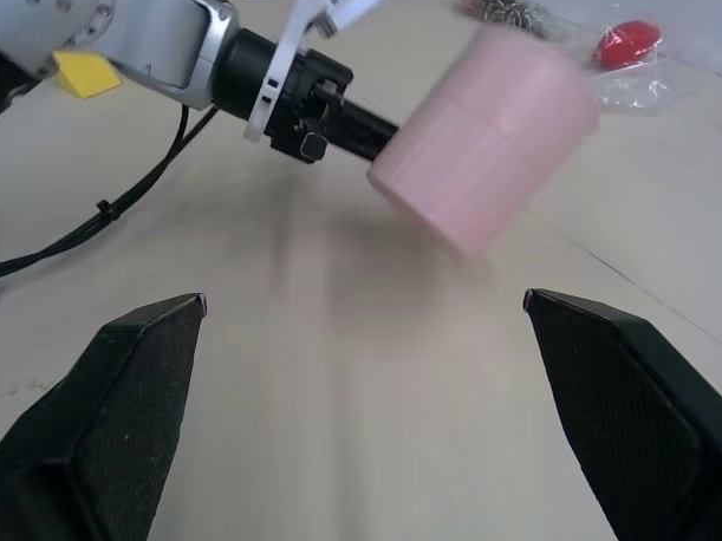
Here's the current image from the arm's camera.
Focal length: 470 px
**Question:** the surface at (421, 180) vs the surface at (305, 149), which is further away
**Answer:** the surface at (305, 149)

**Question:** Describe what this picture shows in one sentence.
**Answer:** A robot arm holds a tilted pink cup-like cylinder above a pale surface, with two black gripper fingers in the foreground and a few small items near the top edge.

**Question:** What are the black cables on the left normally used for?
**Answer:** Carrying power or signals

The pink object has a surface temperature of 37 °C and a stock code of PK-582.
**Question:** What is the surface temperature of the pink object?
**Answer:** 37 °C

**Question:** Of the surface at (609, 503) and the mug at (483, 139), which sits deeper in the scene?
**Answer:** the mug at (483, 139)

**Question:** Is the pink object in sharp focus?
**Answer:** No, the pink object looks blurred.

